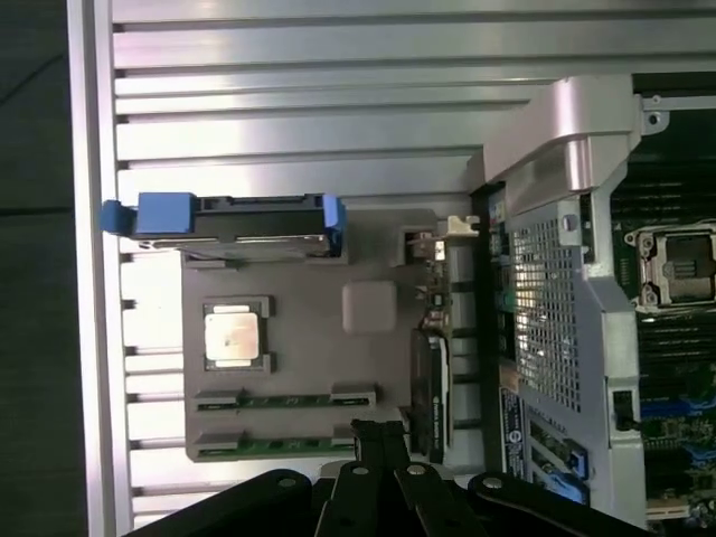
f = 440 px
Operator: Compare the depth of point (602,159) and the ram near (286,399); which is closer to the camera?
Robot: Point (602,159)
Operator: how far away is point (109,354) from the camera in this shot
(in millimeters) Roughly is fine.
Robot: Around 372 mm
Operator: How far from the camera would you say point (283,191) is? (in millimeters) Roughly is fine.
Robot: Around 380 mm
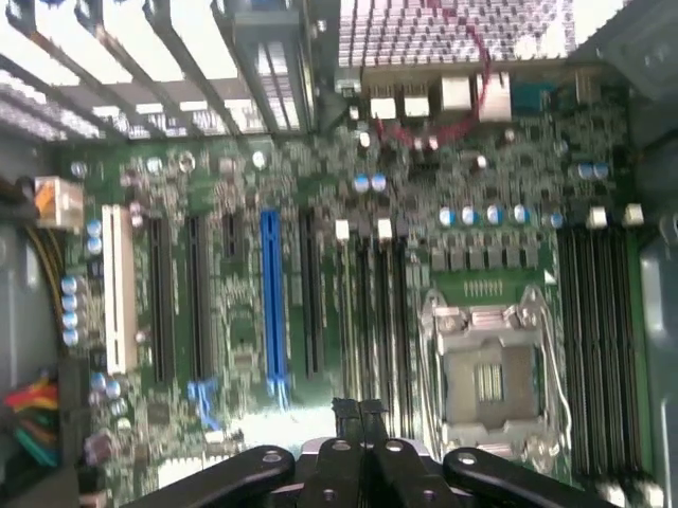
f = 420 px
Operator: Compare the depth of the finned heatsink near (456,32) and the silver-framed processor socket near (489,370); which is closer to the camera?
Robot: The finned heatsink
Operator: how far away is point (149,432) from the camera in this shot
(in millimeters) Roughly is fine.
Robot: Around 226 mm
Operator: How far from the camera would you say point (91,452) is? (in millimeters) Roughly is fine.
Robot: Around 217 mm
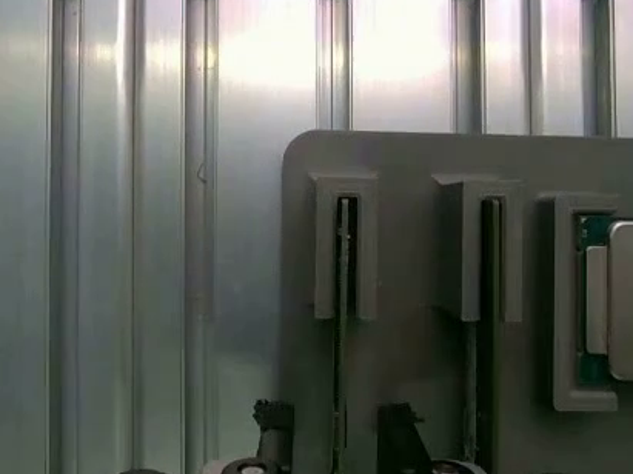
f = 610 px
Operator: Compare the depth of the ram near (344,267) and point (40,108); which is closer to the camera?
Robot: The ram near (344,267)
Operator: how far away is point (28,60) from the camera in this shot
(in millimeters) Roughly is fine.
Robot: Around 173 mm
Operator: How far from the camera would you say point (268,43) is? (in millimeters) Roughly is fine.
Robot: Around 175 mm
